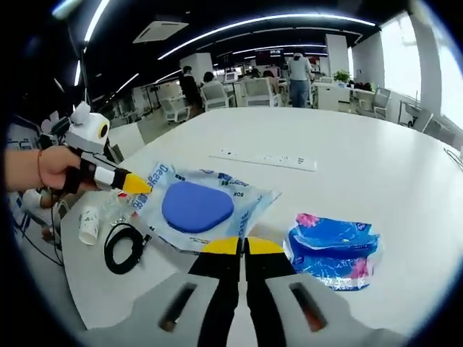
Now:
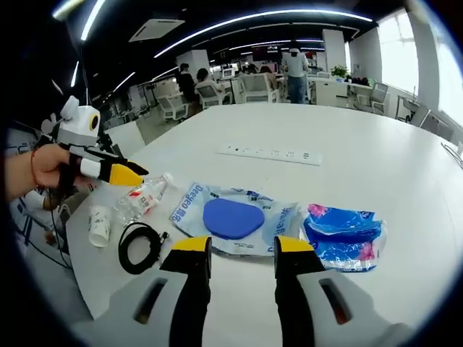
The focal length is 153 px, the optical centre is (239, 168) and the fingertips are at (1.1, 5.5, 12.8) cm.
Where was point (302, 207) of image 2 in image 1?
[289, 216]
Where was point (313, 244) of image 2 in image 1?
[298, 259]
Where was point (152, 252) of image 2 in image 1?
[133, 254]
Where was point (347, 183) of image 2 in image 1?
[343, 192]
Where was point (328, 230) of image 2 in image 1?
[317, 244]
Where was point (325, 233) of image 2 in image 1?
[312, 248]
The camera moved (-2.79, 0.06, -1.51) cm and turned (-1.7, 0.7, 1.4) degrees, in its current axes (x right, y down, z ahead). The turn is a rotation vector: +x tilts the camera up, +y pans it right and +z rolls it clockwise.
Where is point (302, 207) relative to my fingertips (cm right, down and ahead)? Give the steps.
In image 1: (289, 216)
Lens distortion: too large to triangulate
Depth by eye ≈ 22.4 cm
Right of the camera ≈ 10.1 cm
Down from the camera ≈ 6.3 cm
From the fingertips = (right, down, depth) − fingertips = (10.1, 6.3, 22.4) − (1.1, 5.5, 12.8) = (9.0, 0.8, 9.6) cm
Between the fingers? no
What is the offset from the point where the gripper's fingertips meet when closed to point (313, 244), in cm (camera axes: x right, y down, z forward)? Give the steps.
In image 1: (298, 259)
Lens distortion: too large to triangulate
Depth by eye ≈ 17.6 cm
Right of the camera ≈ 10.4 cm
Down from the camera ≈ 10.7 cm
From the fingertips = (right, down, depth) − fingertips = (10.4, 10.7, 17.6) − (1.1, 5.5, 12.8) = (9.3, 5.2, 4.8) cm
Between the fingers? no
